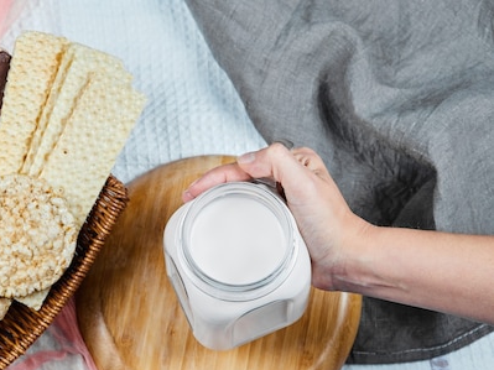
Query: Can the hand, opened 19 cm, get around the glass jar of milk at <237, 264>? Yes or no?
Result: yes
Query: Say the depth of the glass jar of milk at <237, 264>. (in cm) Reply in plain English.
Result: Roughly 86.5 cm from the viewpoint.
